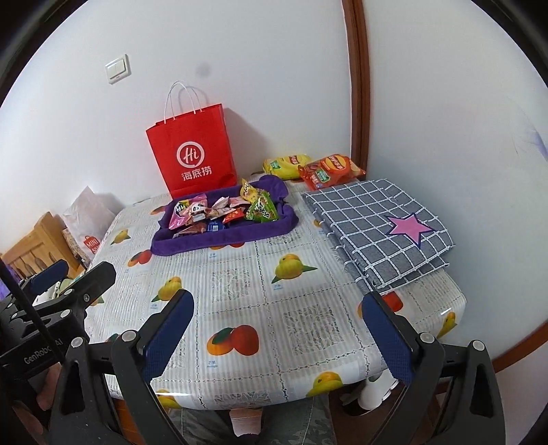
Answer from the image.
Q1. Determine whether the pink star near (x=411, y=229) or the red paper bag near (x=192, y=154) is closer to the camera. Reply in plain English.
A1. It's the pink star.

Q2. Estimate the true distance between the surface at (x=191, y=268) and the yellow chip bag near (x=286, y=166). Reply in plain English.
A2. Close to 0.430m.

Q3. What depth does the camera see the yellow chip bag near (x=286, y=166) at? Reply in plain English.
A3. Maybe 0.656m.

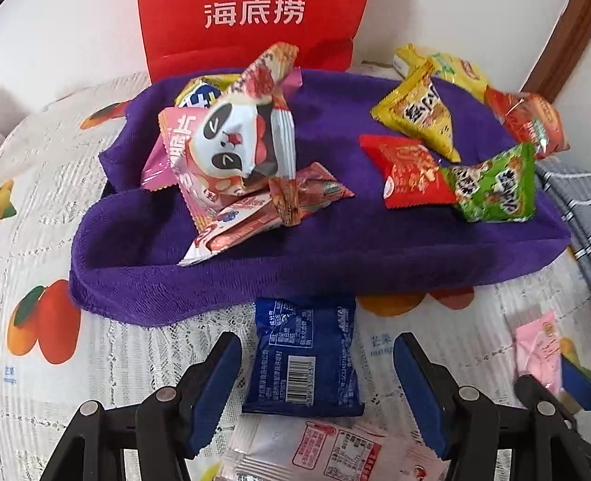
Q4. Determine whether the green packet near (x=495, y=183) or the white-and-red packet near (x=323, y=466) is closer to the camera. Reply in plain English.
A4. It's the white-and-red packet.

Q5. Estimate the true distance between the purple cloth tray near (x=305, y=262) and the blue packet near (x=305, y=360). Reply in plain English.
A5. Close to 0.043m.

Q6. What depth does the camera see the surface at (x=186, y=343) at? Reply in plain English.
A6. Maybe 0.129m.

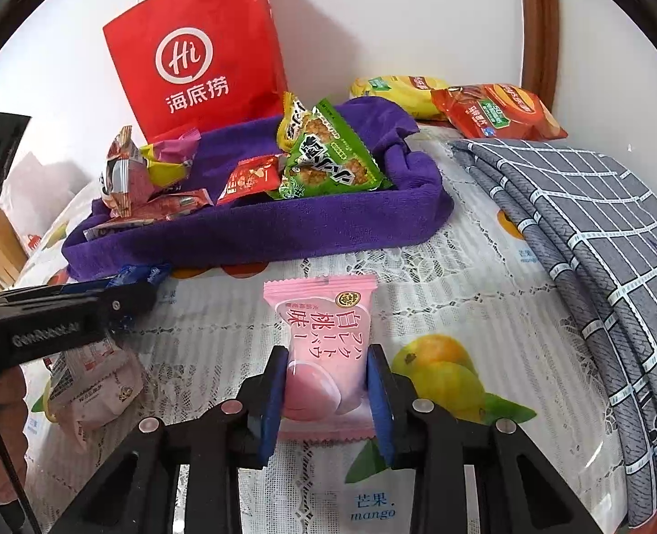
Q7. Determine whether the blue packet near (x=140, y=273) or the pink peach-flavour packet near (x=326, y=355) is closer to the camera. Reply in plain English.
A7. It's the pink peach-flavour packet.

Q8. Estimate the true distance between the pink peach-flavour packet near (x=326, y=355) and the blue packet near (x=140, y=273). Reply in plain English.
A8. Close to 0.151m.

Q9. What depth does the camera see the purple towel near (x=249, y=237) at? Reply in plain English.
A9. Maybe 0.164m.

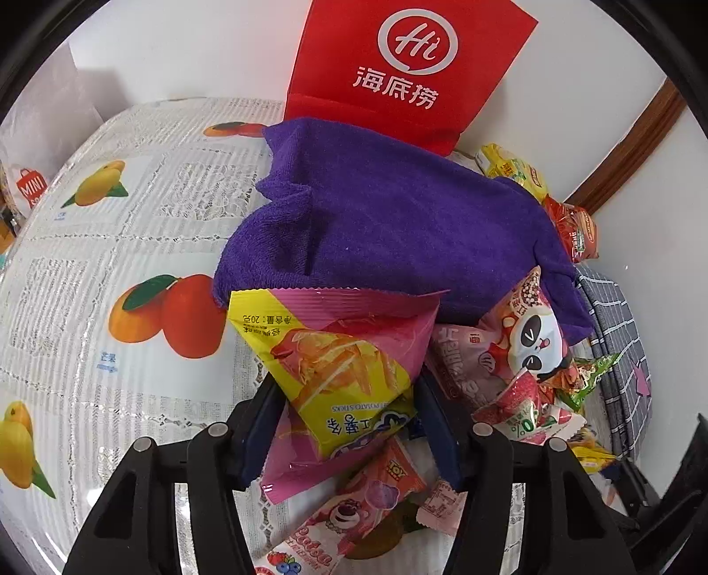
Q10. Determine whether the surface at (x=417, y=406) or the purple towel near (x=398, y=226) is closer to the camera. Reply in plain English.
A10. It's the surface at (x=417, y=406).

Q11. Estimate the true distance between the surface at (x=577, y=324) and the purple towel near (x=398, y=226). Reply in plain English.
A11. Close to 0.224m.

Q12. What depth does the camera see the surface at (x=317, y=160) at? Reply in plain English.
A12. Maybe 0.221m.

